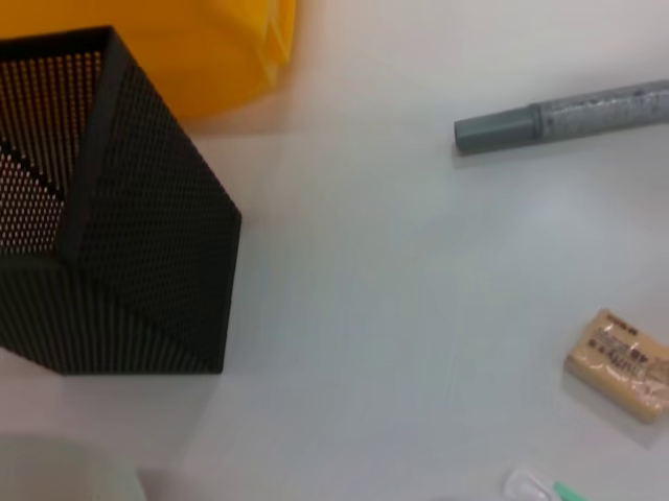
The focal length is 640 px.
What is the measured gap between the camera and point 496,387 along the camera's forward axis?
0.222m

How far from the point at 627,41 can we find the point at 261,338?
199 mm

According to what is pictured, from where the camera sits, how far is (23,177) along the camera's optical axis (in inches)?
9.60

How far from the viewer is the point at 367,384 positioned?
0.232 metres

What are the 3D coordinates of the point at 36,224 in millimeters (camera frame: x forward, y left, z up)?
(256, 116, 11)

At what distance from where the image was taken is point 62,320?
0.642ft

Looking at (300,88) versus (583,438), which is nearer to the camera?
(583,438)

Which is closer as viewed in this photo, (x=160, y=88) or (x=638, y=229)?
(x=638, y=229)

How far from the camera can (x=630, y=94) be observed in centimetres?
24.7

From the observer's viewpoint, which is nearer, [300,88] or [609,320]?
[609,320]

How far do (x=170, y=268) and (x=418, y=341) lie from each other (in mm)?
93

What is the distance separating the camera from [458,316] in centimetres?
23.6

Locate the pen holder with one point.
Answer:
[105, 219]

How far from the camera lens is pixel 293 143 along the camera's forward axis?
28.8 centimetres

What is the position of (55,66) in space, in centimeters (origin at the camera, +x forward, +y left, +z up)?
(19.4, 8.2, 5.6)

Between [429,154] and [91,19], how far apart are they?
142mm

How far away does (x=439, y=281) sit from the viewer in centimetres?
24.4

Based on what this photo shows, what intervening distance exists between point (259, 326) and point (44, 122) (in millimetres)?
106
